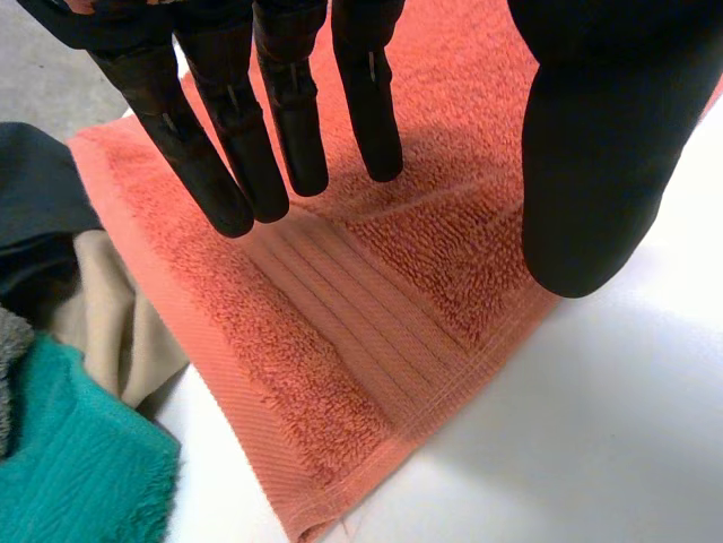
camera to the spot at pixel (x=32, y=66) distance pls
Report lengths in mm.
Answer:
471 mm.
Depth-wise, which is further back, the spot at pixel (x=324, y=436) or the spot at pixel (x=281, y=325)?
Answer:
The spot at pixel (x=281, y=325).
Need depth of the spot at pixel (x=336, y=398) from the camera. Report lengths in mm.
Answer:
143 mm.
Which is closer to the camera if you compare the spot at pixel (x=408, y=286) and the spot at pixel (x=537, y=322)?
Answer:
The spot at pixel (x=537, y=322).
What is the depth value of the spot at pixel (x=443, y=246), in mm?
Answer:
159 mm.
